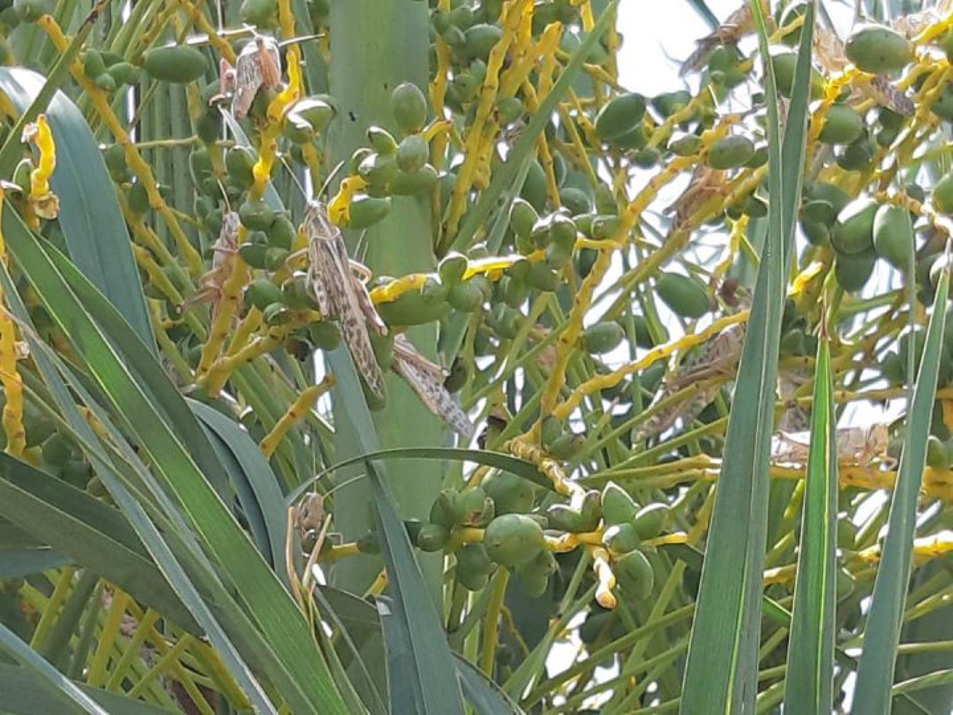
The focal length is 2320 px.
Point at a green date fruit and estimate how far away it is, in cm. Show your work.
Position in the image: (878, 49)
Edge pixels: (845, 45), (912, 54)
Size in the image = √((912 − 845)² + (54 − 45)²) = 68 px
True size ≈ 2.3 cm
Distance = focal length × true size ÷ size in the image = 2320 × 2.3 ÷ 68 = 78.5 cm
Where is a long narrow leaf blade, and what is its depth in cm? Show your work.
Position in the image: (900, 526)
Edge pixels: (868, 713), (948, 264)
Size in the image = √((948 − 868)² + (713 − 264)²) = 456 px
True size ≈ 13.2 cm
Distance = focal length × true size ÷ size in the image = 2320 × 13.2 ÷ 456 = 67.2 cm
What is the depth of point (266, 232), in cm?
77.1
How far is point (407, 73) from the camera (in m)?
0.915
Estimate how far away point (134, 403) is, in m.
0.672
